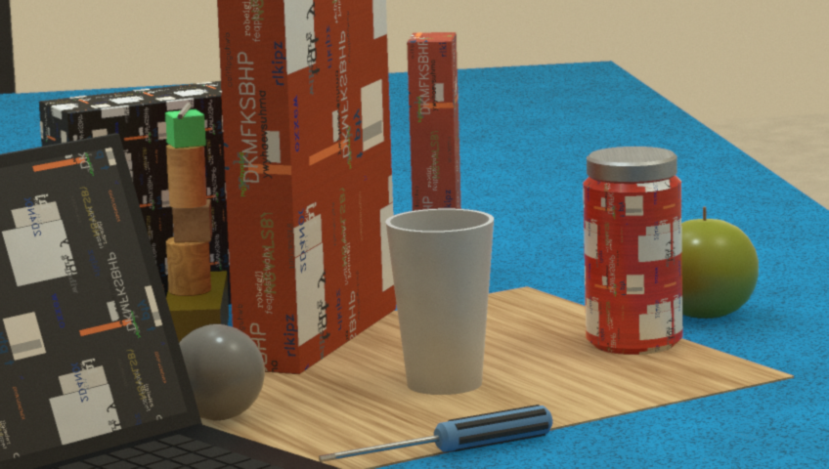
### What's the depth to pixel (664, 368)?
6.0 ft

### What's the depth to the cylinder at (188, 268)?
6.3 ft

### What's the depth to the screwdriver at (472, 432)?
5.5 ft

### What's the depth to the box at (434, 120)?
6.9 ft

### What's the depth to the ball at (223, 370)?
5.6 ft

